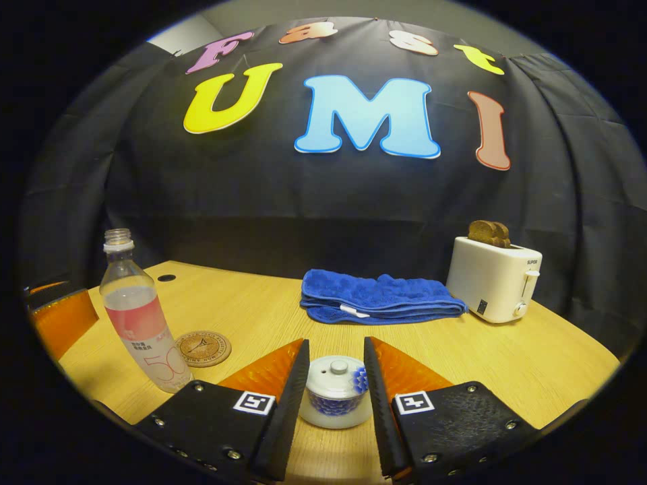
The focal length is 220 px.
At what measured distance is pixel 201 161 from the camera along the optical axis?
54.8cm

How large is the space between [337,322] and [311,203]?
336 mm

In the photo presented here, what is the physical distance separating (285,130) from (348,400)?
637 millimetres

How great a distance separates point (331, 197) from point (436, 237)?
1.002 ft

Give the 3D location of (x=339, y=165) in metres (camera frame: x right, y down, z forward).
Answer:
(0.038, -0.223, 0.521)

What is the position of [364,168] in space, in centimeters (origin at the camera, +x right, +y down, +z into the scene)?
(10.3, -21.3, 51.5)

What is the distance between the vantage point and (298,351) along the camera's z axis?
0.124 metres

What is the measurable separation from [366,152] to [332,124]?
12.9 centimetres

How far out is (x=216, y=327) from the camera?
1.023 ft

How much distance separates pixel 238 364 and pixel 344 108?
2.212 ft

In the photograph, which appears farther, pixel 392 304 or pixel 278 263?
pixel 278 263

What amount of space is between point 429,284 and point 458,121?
551 millimetres

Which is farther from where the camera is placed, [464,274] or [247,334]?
[464,274]

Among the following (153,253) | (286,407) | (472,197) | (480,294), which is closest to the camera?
(286,407)

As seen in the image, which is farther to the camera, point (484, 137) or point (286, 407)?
point (484, 137)

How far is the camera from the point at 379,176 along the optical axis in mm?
515

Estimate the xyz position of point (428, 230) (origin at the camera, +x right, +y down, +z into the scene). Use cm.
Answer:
(27.9, -3.9, 52.7)

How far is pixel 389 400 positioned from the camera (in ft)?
0.214

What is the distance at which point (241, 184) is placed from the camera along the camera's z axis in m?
0.556

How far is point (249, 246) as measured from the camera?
59.2 cm

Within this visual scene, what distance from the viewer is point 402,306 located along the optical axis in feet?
1.260

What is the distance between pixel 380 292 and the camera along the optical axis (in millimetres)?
445

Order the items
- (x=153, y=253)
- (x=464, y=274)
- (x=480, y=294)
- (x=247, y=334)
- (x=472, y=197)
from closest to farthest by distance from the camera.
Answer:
1. (x=247, y=334)
2. (x=480, y=294)
3. (x=464, y=274)
4. (x=472, y=197)
5. (x=153, y=253)
